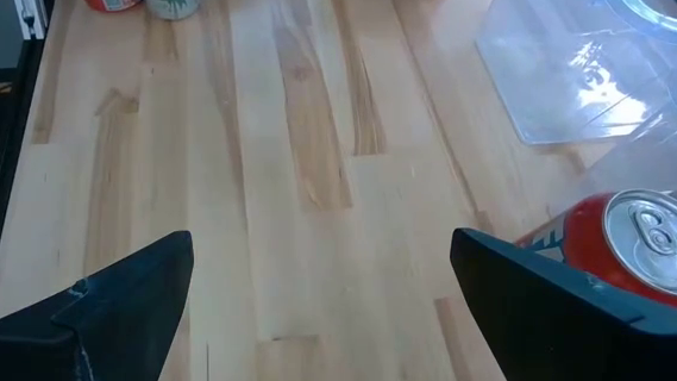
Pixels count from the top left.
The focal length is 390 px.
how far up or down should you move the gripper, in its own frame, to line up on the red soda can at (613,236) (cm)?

down: 3.2

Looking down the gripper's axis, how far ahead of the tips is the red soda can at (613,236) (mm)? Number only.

68

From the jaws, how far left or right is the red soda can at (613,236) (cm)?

right: 14.3

